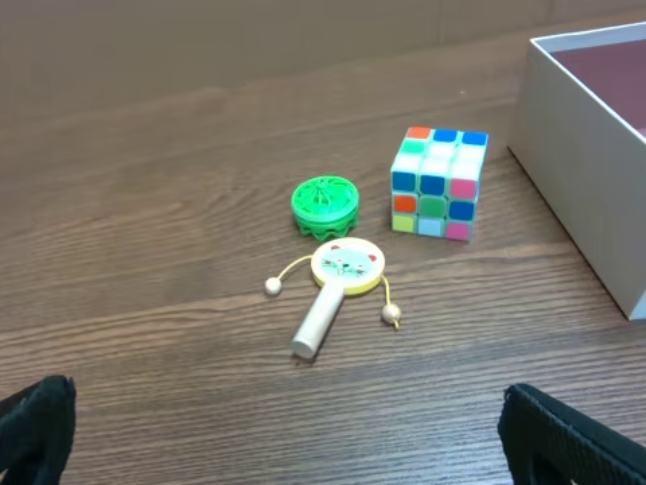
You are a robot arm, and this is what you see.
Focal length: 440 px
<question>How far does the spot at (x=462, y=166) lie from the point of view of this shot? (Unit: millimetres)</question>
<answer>291 millimetres</answer>
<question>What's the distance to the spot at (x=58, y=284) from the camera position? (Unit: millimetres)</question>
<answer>328 millimetres</answer>
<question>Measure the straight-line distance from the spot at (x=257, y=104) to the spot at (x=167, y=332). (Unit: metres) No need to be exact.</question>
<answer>0.32 metres</answer>
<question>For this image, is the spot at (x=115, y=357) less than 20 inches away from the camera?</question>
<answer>Yes</answer>
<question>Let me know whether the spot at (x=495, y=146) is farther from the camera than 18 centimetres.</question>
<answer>Yes</answer>
